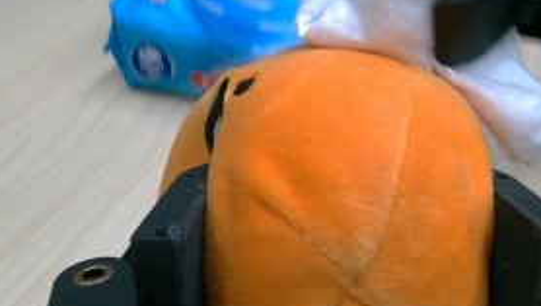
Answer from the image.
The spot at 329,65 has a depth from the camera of 9 cm.
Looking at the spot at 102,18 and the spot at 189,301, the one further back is the spot at 102,18.
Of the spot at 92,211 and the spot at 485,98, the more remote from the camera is the spot at 92,211.
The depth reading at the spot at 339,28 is 9 cm.
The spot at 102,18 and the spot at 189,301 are 42 cm apart.
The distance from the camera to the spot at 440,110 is 8 cm.
